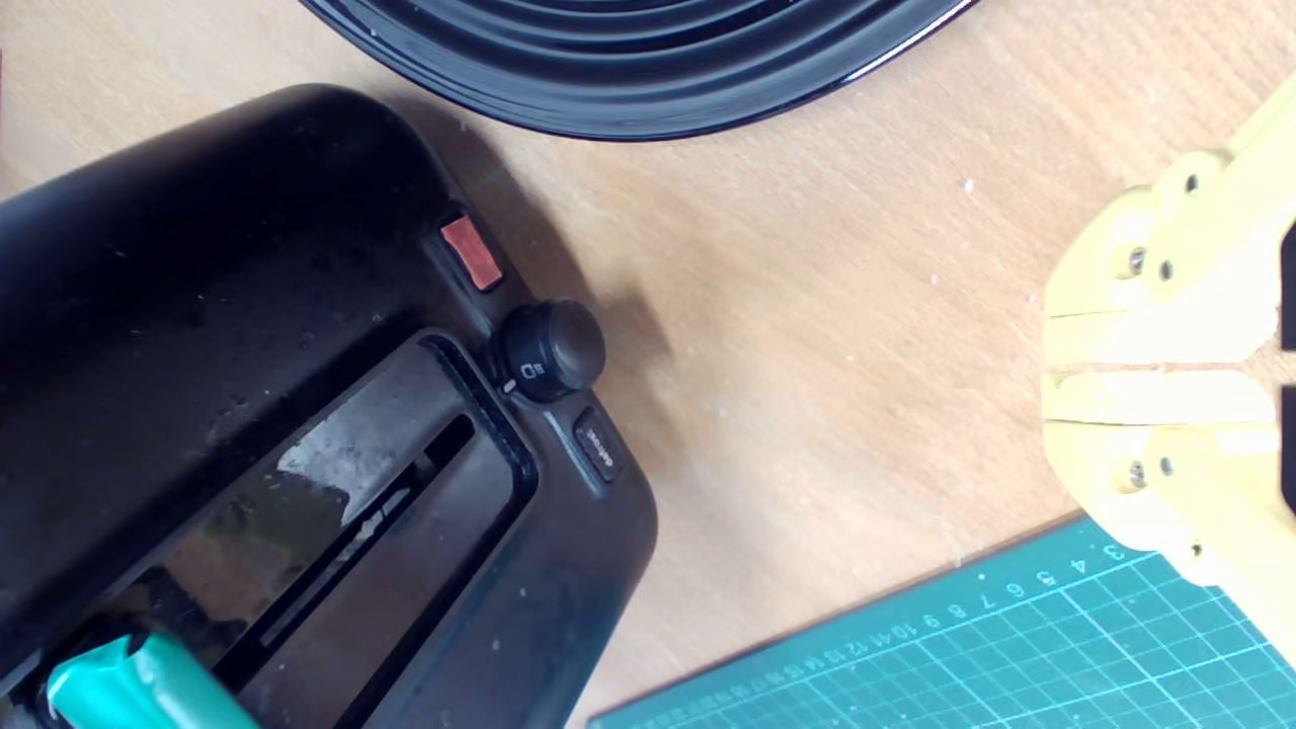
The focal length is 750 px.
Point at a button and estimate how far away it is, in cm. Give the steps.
Pixel: (595, 438)
Endpoints: (581, 416), (618, 472)
Apparent size = sqrt((618 - 581)**2 + (472 - 416)**2) = 67 px
Actual size ~ 2.8 cm
Distance from the camera = focal length * actual size / apparent size = 750 * 2.8 / 67 = 31.3 cm
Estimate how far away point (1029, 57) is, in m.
0.21
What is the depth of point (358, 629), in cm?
20.4
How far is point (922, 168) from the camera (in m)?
0.24
